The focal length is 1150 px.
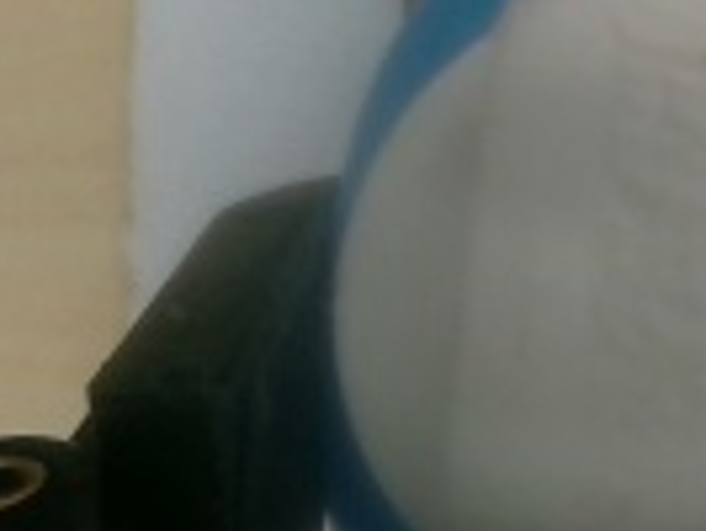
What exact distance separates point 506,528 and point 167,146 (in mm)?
354

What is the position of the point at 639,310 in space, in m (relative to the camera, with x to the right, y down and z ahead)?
(0.019, 0.003, 0.073)

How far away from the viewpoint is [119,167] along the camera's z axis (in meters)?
0.43

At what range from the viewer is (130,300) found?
42.0cm

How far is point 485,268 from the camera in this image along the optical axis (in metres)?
0.08

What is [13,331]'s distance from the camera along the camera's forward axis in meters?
0.44

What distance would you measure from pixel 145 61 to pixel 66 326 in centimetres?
9.9

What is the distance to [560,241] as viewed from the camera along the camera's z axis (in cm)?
7.4

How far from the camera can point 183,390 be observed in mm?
75

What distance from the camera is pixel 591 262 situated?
0.07m

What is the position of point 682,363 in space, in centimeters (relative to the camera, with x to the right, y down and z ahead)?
(2.1, 0.6, 7.3)

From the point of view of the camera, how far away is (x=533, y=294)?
75 mm

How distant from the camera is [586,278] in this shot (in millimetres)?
74

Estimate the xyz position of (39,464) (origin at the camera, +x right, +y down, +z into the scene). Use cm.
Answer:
(-1.9, 1.3, 7.7)
